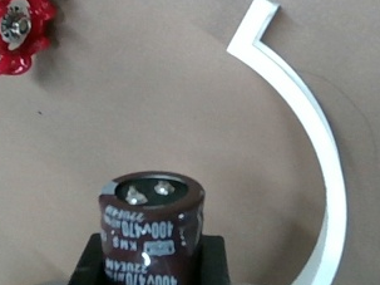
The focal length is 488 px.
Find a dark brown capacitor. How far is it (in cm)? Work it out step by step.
Pixel: (152, 260)
Edges: (108, 281), (198, 281)
Size in the image = 198 − 108 = 90 px
Actual size ≈ 2.5 cm
Depth = focal length × actual size / size in the image = 488 × 2.5 / 90 = 13.6 cm
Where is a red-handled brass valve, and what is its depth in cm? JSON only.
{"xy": [5, 19], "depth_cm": 20.7}
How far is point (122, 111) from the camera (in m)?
0.236
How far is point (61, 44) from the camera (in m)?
0.239
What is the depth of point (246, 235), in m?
0.229
